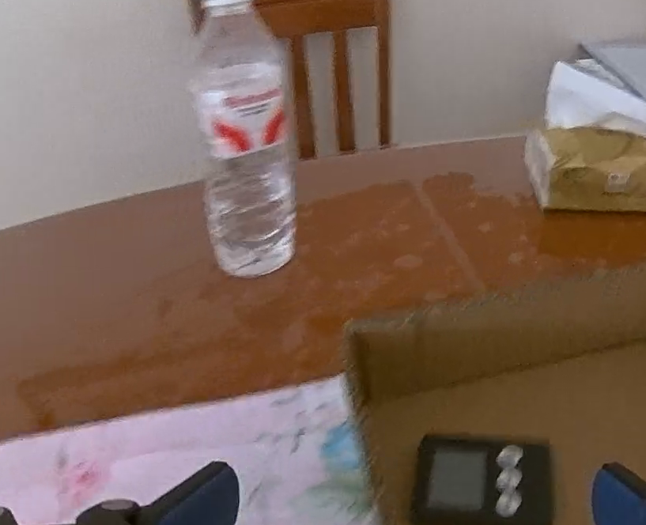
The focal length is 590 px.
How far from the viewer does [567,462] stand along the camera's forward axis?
0.906 feet

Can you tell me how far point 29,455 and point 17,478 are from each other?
1.8 cm

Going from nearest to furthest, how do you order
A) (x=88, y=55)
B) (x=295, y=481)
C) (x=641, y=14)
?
(x=295, y=481), (x=88, y=55), (x=641, y=14)

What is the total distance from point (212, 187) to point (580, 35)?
1.16m

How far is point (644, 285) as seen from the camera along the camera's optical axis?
311 millimetres

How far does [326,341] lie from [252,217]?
0.11 metres

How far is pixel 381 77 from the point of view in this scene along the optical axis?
44.70 inches

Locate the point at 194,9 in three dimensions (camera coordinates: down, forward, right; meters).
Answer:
(-0.468, 1.003, -0.248)

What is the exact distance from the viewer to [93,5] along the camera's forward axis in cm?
100.9

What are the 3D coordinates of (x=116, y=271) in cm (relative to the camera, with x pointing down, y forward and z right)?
(0.4, 47.7, -17.5)

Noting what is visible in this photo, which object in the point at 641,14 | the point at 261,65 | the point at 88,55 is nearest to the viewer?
the point at 261,65

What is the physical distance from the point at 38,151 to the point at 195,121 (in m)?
0.35

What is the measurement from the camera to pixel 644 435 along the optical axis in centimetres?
28.2

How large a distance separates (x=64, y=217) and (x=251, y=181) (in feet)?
0.88

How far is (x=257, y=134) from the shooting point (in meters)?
0.39

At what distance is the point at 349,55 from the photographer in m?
1.13

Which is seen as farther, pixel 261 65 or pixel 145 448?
pixel 261 65

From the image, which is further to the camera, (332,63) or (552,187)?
(332,63)

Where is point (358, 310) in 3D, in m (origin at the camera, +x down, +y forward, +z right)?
(0.033, 0.410, 0.025)

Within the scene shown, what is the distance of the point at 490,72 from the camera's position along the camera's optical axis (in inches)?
49.13

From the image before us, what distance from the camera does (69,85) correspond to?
1.08 meters

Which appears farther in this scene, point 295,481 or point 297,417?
point 297,417

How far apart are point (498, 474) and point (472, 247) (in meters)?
0.23
